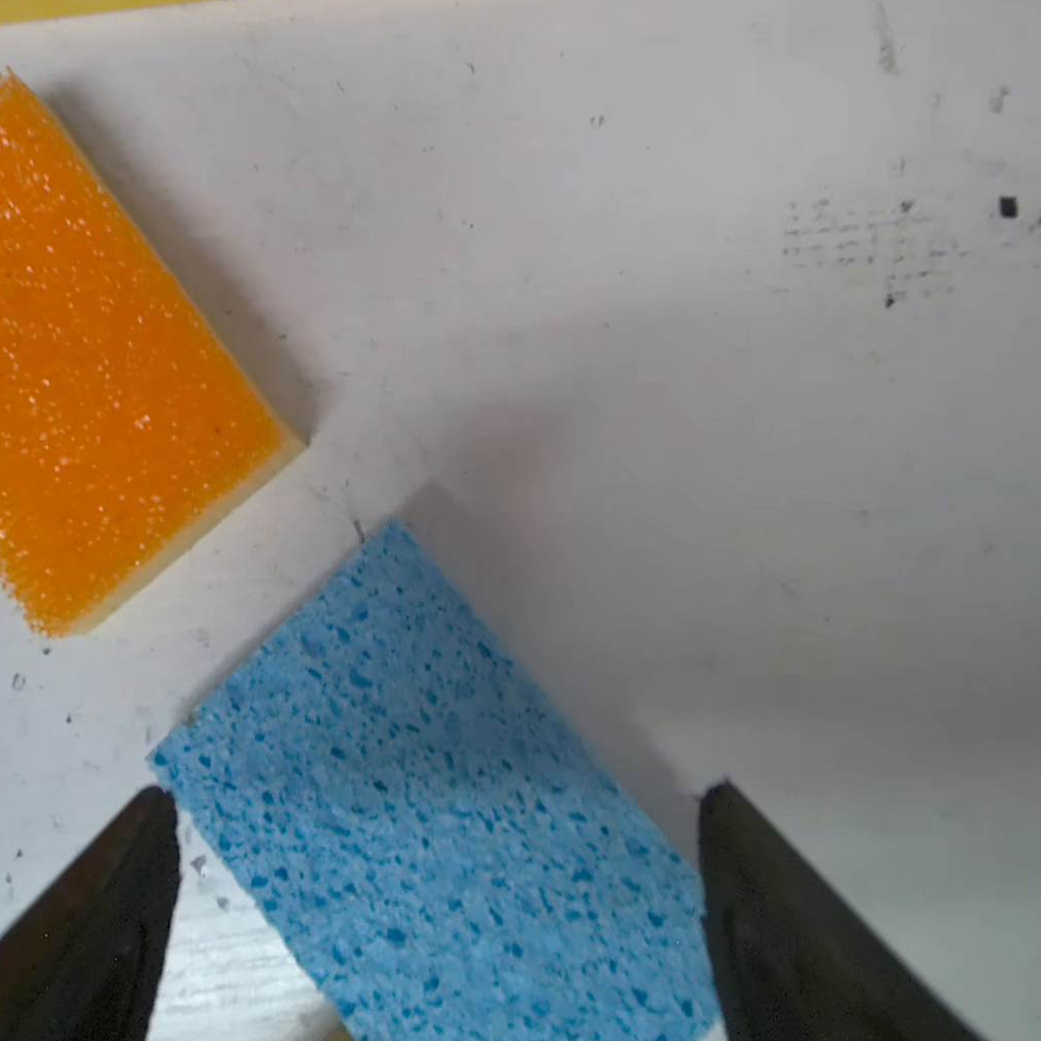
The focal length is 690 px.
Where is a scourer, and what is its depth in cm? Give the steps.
Pixel: (459, 872)
Endpoints: (312, 976), (583, 747)
Size in the image = √((583 − 312)² + (976 − 747)²) = 355 px
True size ≈ 7.5 cm
Depth = focal length × true size / size in the image = 690 × 7.5 / 355 = 14.6 cm
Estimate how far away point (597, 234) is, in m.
0.184
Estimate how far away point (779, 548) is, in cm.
17.0
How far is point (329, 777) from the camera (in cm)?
15.5
